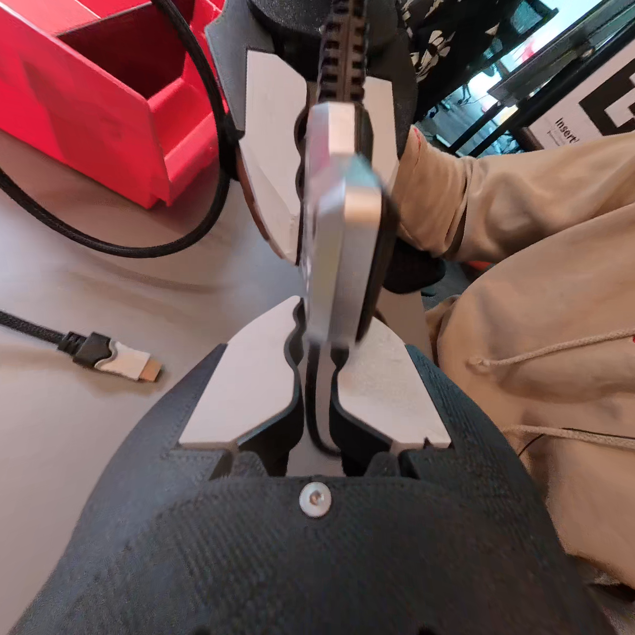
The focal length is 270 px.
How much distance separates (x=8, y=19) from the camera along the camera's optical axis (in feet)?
0.423

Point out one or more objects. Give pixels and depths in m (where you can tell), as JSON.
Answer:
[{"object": "flat silver-and-black metal HDMI switch", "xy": [347, 247], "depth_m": 0.059}, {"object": "red plastic bin", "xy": [96, 103], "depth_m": 0.154}, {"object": "silver-and-gold plug", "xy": [127, 360], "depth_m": 0.178}, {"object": "grey table", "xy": [86, 429], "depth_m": 0.162}, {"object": "black braided HDMI cable", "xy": [222, 142]}]

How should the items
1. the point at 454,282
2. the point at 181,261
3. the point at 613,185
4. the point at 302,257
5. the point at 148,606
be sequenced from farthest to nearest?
the point at 454,282
the point at 613,185
the point at 181,261
the point at 302,257
the point at 148,606

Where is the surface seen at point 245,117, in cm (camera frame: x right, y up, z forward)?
(-3.0, 8.4, 11.2)

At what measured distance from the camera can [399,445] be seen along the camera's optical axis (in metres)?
0.063

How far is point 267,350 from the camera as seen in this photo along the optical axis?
0.091m

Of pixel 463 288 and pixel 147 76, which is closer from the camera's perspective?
pixel 147 76

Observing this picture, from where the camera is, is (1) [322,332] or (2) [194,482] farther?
(1) [322,332]

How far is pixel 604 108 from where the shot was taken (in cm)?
45.3

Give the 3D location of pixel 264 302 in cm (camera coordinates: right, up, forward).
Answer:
(-5.2, 1.5, 25.7)

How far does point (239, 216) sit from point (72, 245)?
140 mm

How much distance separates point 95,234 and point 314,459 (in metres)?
0.250

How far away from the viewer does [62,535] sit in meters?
0.142

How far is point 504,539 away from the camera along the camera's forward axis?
0.149 feet

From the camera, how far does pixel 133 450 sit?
0.201 ft

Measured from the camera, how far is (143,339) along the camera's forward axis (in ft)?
0.638

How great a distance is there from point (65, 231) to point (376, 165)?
193 mm

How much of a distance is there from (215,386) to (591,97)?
743 millimetres
